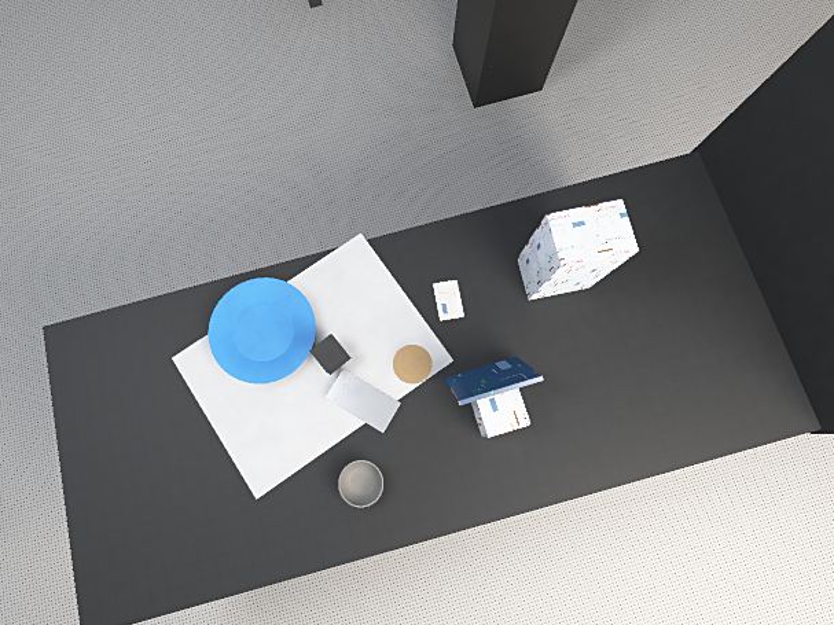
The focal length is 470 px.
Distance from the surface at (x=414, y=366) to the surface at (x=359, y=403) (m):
0.141 metres
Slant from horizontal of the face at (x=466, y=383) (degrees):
66 degrees
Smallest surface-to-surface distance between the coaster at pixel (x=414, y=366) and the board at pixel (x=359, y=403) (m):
0.041 metres
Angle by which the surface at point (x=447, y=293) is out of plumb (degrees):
90 degrees
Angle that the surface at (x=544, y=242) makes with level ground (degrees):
90 degrees
